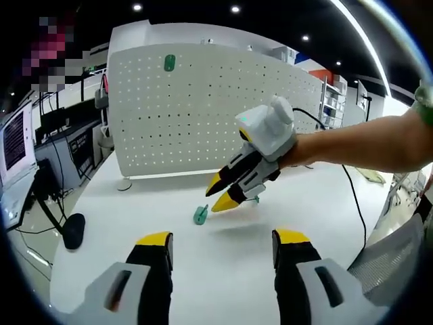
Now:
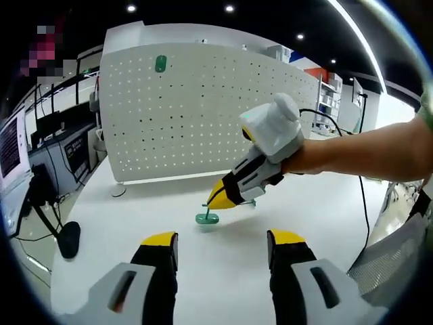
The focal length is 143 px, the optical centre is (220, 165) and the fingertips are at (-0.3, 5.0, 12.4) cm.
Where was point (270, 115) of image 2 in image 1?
[268, 118]
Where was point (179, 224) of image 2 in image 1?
[182, 219]
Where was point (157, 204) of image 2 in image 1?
[162, 199]
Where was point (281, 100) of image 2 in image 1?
[278, 104]
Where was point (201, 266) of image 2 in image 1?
[201, 261]
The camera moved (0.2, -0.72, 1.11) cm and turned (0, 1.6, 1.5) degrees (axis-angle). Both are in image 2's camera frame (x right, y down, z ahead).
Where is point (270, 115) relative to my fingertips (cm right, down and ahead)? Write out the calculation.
Match in image 1: (268, 118)
Lens distortion: small
Without the rotation = (268, 118) rotated by (0, -1.6, -1.5) degrees = (262, 117)
Shift in x = 262 - 270 = -8 px, too small to triangulate
Depth by eye ≈ 14.6 cm
Right of the camera ≈ 5.7 cm
Down from the camera ≈ -5.6 cm
Offset = (right, down, depth) - fingertips = (5.7, -5.6, 14.6) - (-0.3, 5.0, 12.4) = (6.0, -10.6, 2.2) cm
Would closing now pinch that exact spot? no
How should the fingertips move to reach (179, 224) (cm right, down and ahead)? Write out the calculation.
Match in image 1: (182, 219)
Lens distortion: small
Without the rotation = (182, 219) rotated by (0, -1.6, -1.5) degrees = (179, 220)
Shift in y = 220 - 224 = -4 px, too small to triangulate
Depth by eye ≈ 26.5 cm
Right of the camera ≈ -8.2 cm
Down from the camera ≈ 11.8 cm
Offset = (right, down, depth) - fingertips = (-8.2, 11.8, 26.5) - (-0.3, 5.0, 12.4) = (-7.9, 6.8, 14.1) cm
Would closing now pinch that exact spot? no
